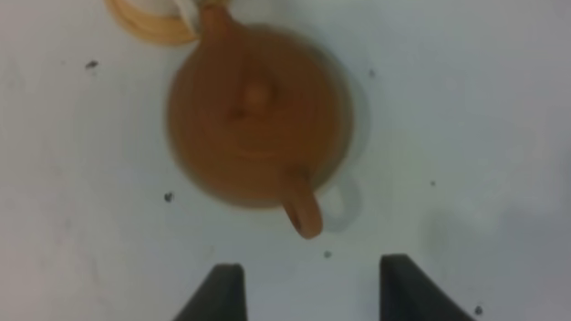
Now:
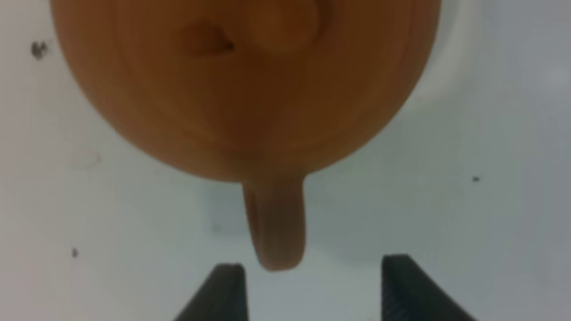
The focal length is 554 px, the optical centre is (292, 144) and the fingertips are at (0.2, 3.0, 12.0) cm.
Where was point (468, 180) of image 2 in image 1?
[429, 182]
